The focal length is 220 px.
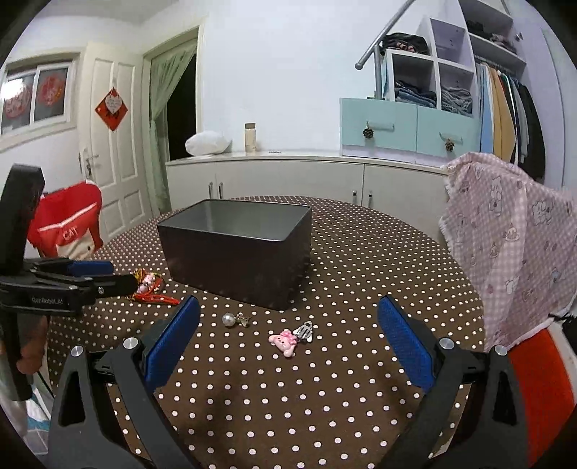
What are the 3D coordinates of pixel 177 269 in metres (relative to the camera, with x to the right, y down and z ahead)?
(-0.116, 0.036, 0.214)

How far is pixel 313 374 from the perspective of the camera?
12.9 cm

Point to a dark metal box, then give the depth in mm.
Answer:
(237,252), 176 mm

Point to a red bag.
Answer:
(72, 227)

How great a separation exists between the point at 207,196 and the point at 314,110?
86.0 centimetres

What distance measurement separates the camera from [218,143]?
4.570 feet

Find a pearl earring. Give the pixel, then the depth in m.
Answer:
(230, 319), 0.168 m

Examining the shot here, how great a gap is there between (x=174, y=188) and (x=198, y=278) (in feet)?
4.11

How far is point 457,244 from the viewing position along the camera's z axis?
2.582 feet

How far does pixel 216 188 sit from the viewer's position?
45.54 inches

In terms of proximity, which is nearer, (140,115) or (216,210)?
(216,210)

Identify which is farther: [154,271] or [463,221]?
[463,221]

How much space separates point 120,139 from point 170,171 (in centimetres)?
95.9

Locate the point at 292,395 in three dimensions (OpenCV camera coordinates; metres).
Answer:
(0.003, 0.101, 0.115)

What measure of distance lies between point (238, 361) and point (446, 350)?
0.436ft

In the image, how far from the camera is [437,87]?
2.335ft

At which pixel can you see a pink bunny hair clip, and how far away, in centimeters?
[286,339], 15.0 centimeters

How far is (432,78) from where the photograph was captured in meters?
0.74

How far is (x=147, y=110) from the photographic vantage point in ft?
5.64

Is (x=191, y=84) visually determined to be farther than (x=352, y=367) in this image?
Yes

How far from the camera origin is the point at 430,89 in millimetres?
801
